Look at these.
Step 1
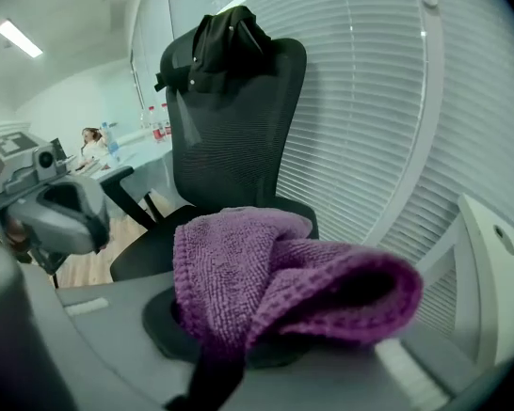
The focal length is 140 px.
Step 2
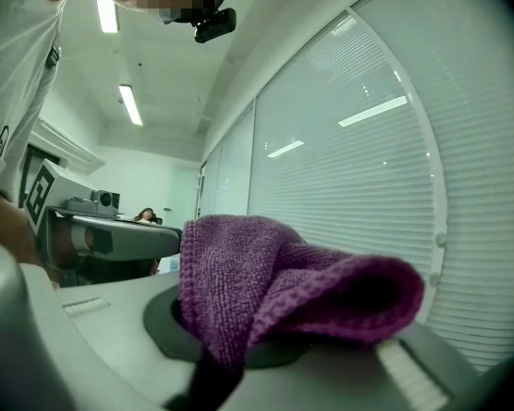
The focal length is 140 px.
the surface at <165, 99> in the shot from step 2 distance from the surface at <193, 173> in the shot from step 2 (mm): 2137
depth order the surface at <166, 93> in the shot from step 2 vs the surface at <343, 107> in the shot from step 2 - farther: surface at <166, 93> in the shot from step 2
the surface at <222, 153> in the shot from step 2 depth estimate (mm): 2069
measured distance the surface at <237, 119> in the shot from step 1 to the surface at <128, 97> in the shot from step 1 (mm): 3985
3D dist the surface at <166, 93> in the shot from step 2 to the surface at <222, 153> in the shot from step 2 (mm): 1947
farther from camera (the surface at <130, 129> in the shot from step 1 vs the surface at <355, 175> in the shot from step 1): surface at <130, 129> in the shot from step 1
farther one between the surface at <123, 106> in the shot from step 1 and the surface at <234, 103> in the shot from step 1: surface at <123, 106> in the shot from step 1
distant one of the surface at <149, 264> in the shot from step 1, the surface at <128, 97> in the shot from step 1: surface at <128, 97> in the shot from step 1
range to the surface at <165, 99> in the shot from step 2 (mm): 2199
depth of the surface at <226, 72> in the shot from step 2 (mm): 1785
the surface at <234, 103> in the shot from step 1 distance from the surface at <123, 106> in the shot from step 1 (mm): 3950
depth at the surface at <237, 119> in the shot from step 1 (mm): 346
